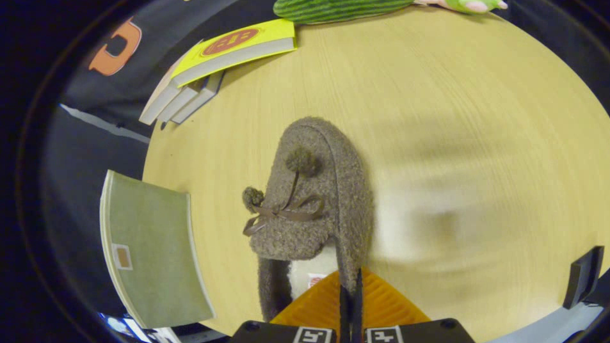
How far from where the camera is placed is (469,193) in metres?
0.137

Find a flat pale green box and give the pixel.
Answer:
(151, 255)

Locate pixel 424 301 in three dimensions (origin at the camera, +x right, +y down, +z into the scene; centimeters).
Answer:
(9.9, 13.1, 12.6)

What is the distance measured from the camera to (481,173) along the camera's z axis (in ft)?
0.443

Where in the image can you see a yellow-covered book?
[240, 47]

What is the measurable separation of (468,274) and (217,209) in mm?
334

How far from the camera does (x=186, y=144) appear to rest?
0.445m

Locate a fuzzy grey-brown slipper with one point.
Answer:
[317,198]

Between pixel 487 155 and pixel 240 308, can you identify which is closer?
pixel 487 155

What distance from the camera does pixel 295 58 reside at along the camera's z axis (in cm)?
32.3

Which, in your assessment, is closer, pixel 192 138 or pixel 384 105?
pixel 384 105

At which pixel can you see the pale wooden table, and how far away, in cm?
(477, 114), 14.9 cm

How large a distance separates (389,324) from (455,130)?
191 mm

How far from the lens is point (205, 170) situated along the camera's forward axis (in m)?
0.357

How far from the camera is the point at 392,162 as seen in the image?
18.4 centimetres

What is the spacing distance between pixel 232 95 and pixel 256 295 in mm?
406

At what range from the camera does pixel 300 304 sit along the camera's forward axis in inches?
3.57

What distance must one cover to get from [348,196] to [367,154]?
0.239ft

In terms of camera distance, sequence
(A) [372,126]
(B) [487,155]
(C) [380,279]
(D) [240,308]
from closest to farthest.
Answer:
1. (C) [380,279]
2. (B) [487,155]
3. (A) [372,126]
4. (D) [240,308]

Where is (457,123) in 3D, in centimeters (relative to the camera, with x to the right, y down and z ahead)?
(14.2, -5.8, 15.8)

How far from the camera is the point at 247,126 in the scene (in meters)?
0.322
